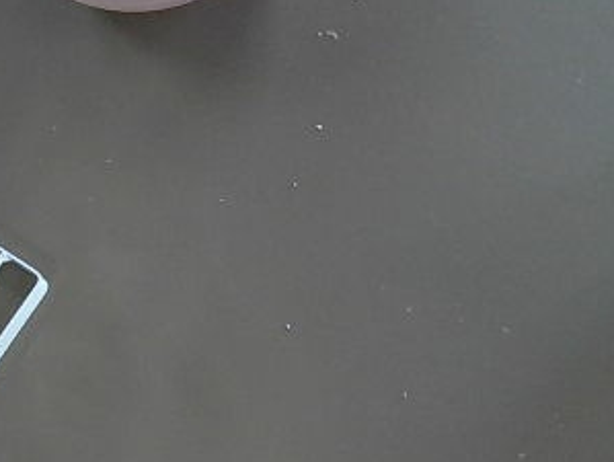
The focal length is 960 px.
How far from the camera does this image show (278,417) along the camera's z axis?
1.521 ft

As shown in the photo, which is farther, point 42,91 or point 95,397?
point 42,91

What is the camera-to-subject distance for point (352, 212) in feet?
1.641

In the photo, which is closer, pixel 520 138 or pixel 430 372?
pixel 430 372

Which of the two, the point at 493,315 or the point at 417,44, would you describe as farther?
the point at 417,44

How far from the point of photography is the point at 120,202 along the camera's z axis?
1.651 ft

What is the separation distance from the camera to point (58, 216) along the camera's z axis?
501 millimetres

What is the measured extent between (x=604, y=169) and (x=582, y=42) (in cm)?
7.2

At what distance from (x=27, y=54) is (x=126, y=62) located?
0.189ft

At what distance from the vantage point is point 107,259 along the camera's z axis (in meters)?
0.493

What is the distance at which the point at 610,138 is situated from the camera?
51.2 centimetres

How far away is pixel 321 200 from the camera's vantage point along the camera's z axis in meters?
0.503

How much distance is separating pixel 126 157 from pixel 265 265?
0.098m

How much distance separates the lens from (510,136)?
513 millimetres

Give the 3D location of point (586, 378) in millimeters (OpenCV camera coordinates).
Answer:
(131, 71, 470)

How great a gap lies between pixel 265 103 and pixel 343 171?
57 mm

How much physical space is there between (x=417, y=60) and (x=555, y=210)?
107mm

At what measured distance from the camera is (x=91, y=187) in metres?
0.506

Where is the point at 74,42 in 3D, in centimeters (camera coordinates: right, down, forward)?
(-13.0, -10.7, 53.6)

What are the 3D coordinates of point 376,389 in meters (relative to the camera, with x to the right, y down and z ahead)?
(0.034, 0.077, 0.469)

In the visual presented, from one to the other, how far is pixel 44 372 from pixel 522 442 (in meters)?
0.236
